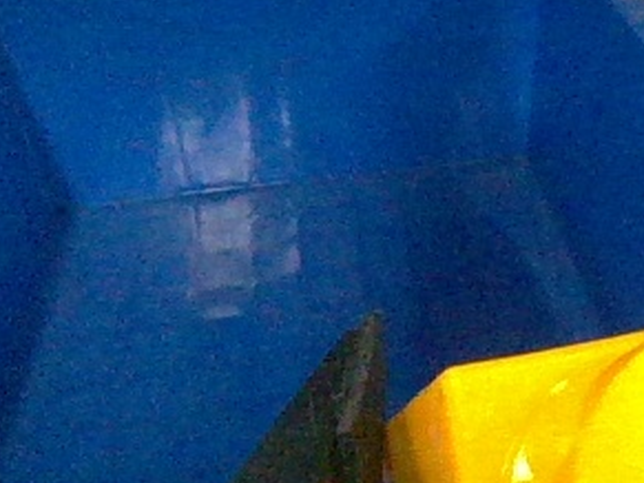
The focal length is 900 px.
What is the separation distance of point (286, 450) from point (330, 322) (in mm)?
423

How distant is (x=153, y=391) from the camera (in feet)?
1.580

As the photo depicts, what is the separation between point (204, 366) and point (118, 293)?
83 mm

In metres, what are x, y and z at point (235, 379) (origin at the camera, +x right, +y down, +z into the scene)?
(-0.042, 0.070, 0.480)

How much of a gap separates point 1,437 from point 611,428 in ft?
1.473

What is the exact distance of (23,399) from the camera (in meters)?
0.487

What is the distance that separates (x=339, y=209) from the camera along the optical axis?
57.4cm

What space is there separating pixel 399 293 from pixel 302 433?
43.3 centimetres

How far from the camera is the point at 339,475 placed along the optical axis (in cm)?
7.9

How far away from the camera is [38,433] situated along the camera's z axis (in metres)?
0.470

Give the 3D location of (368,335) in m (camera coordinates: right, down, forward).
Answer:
(0.005, 0.009, 0.088)

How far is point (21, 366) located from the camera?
0.502m

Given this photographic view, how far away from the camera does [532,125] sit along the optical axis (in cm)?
57.4

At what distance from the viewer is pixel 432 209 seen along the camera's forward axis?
1.850 feet

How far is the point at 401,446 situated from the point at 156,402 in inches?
15.55

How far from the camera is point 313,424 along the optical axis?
0.081 metres

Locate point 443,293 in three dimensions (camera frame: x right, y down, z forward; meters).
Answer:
(0.069, 0.029, 0.507)
